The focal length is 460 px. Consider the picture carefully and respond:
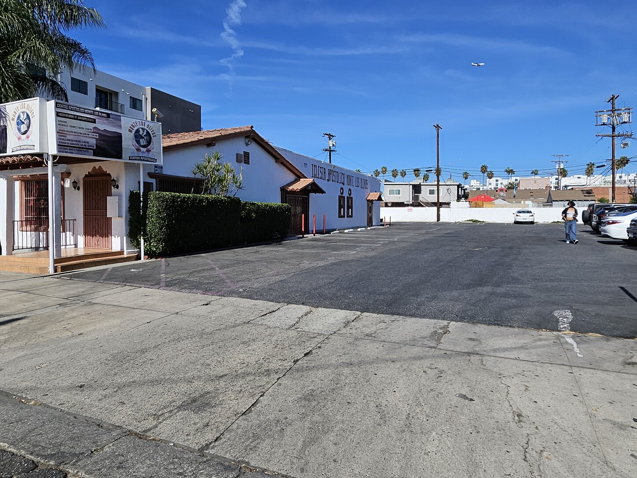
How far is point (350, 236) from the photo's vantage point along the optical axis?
25.4m

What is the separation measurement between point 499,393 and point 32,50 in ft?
43.8

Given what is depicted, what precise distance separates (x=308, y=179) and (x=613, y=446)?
2361cm

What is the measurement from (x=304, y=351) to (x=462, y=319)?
105 inches

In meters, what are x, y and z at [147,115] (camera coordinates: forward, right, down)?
(44.85, -17.21, -12.39)

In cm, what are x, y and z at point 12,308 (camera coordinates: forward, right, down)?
(763, -516, 116)

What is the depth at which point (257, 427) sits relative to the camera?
3.72 m

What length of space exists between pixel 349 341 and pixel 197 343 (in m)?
1.91

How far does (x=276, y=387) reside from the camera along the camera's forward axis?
14.6 ft

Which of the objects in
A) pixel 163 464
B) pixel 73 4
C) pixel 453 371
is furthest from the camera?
pixel 73 4

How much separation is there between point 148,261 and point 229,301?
6.65 m

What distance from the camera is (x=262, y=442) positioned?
3499 mm

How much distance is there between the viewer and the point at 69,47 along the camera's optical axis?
13.9 metres

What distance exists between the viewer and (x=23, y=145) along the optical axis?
1116 cm

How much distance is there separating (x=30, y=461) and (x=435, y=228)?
3510cm

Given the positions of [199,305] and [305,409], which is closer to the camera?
[305,409]

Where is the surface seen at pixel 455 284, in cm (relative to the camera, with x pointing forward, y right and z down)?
(961, 285, 93)

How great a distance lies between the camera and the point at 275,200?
24248 millimetres

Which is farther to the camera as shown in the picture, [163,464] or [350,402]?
[350,402]

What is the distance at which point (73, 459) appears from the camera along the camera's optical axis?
3.24 m

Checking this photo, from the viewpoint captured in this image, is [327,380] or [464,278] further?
[464,278]

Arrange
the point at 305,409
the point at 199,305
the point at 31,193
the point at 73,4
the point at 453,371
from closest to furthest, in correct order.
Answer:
the point at 305,409 < the point at 453,371 < the point at 199,305 < the point at 73,4 < the point at 31,193

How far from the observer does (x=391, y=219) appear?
5647cm
